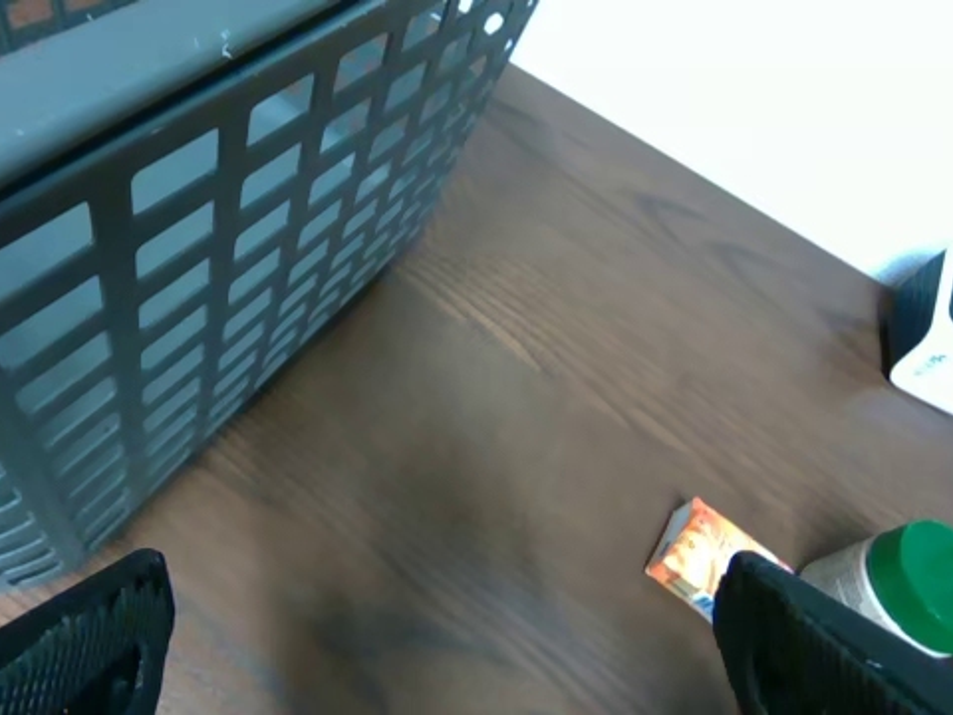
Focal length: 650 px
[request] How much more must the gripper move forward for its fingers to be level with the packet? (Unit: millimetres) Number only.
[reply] 207
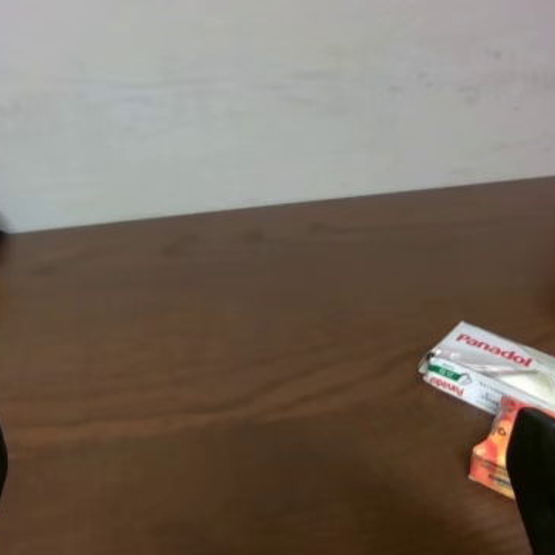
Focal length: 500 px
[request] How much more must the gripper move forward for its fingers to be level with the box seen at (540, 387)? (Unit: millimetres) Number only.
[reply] 182
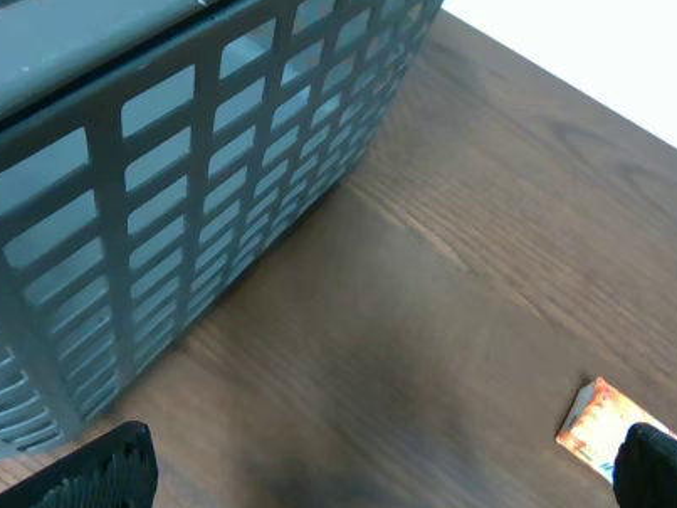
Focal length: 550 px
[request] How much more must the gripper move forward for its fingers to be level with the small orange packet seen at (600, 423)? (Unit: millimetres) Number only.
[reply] 207
